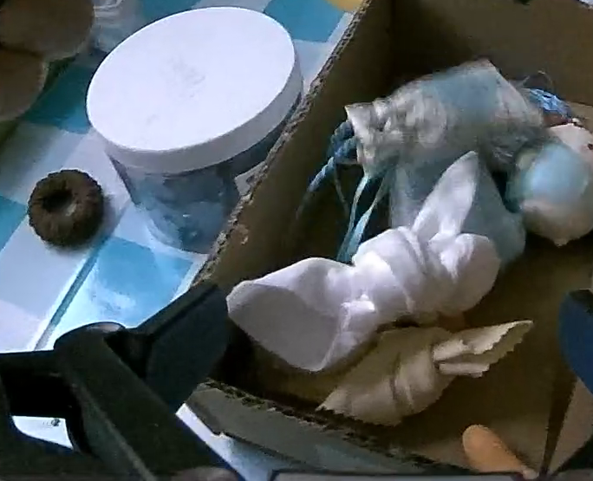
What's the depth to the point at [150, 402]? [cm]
7.8 cm

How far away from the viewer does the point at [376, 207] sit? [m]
0.262 m

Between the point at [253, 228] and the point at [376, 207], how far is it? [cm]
5.4 cm

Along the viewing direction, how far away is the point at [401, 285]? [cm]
21.4 cm

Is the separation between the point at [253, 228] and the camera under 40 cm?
yes

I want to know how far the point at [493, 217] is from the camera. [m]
0.245 m

